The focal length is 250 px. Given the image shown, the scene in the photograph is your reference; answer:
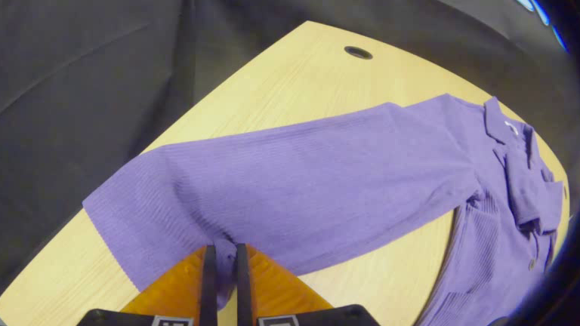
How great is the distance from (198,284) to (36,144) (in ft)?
2.133

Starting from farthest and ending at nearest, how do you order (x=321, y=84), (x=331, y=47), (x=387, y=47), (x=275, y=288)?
(x=387, y=47)
(x=331, y=47)
(x=321, y=84)
(x=275, y=288)

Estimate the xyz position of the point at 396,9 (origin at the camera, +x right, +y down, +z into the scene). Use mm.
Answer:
(303, -412, 447)

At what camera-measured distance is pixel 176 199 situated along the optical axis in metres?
0.162

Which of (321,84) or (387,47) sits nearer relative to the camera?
(321,84)

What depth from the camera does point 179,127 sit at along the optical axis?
0.228 meters

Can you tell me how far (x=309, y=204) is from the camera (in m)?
0.192

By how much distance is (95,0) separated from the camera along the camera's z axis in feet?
1.058

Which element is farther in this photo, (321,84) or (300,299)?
(321,84)

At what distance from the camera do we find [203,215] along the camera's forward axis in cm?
16.4

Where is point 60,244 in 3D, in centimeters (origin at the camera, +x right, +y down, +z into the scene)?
(-17.6, 8.3, 11.8)

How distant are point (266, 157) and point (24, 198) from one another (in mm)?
709

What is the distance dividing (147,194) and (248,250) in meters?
0.091

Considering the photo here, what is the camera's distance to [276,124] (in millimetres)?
250

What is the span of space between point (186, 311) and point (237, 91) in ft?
0.885

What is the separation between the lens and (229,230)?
0.536ft

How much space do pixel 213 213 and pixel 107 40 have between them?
65.5cm

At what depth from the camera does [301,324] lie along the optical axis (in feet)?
0.217

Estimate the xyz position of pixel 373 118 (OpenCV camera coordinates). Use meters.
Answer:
(0.101, -0.057, 0.272)

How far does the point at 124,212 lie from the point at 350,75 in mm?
357

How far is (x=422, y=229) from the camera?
0.197m

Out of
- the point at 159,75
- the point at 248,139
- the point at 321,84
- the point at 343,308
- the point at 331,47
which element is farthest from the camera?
the point at 159,75

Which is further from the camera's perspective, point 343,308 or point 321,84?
point 321,84
